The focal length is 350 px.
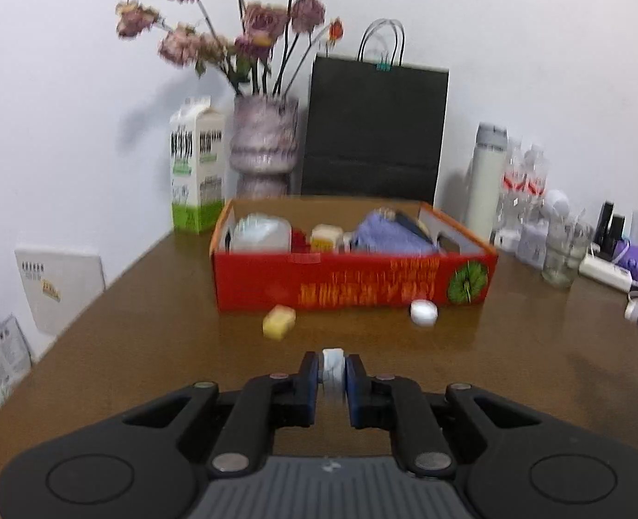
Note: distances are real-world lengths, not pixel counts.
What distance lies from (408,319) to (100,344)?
0.323 meters

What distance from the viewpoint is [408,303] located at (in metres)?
0.380

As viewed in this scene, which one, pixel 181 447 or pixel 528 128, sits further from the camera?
pixel 528 128

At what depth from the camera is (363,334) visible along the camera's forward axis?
1.092ft

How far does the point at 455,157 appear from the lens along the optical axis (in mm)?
705

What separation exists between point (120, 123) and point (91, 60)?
0.215 m

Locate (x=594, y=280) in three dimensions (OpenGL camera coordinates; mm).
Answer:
(535, -33, -514)

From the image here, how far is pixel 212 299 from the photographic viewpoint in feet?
1.239

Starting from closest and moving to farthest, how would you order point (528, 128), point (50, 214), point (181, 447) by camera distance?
point (181, 447)
point (528, 128)
point (50, 214)

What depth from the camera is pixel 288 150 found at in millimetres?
620

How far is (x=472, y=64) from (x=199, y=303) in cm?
71.4

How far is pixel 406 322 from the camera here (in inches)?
14.02

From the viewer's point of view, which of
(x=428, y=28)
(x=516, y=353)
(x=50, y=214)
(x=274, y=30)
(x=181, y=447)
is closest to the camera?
(x=181, y=447)

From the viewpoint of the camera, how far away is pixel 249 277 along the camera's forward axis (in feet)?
1.095

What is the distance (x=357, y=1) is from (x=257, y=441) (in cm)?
78.6

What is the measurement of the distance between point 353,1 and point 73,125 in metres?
0.750

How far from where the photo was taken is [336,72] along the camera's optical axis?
564mm

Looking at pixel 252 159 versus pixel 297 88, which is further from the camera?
pixel 297 88

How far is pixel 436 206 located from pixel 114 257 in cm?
84.5

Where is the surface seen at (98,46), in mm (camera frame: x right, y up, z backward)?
(-561, 543, -617)

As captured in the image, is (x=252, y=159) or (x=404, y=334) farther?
(x=252, y=159)

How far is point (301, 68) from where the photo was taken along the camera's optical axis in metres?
0.640

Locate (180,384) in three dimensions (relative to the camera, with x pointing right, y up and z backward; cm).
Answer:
(-11.3, -9.9, -25.2)
